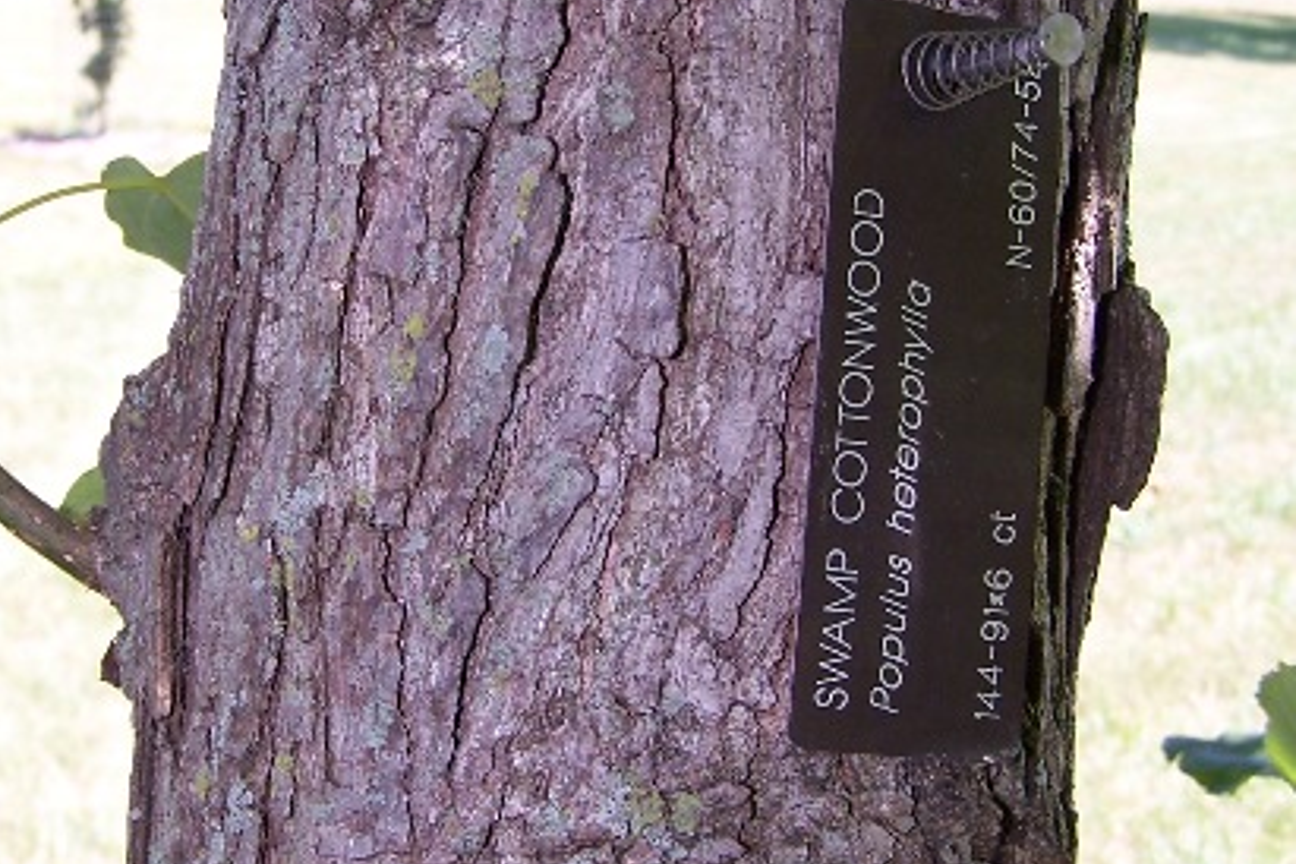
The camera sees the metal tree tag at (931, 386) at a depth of 54.3 cm.
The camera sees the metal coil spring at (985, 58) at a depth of 53.1 cm.
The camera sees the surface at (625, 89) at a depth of 53.5 cm.
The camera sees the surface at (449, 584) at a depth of 54.3 cm.
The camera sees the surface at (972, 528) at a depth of 55.1 cm.
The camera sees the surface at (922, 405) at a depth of 54.3 cm.
